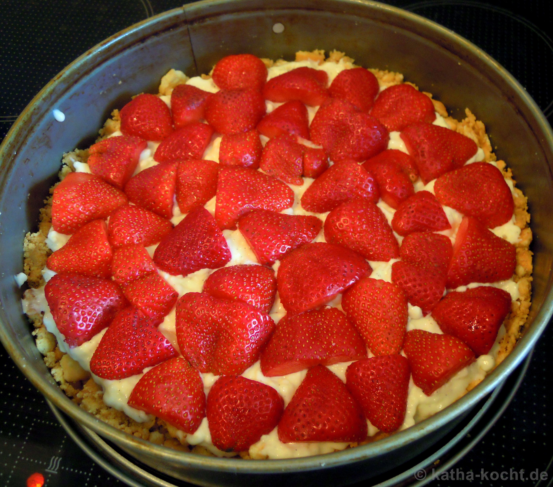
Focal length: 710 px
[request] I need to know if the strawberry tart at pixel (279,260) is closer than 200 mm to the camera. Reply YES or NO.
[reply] NO
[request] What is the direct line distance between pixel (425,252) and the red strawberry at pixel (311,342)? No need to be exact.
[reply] Roughly 8 cm
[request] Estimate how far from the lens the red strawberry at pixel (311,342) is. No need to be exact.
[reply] Roughly 33 cm
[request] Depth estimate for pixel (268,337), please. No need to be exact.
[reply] Roughly 34 cm
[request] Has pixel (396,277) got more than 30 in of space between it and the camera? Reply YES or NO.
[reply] NO
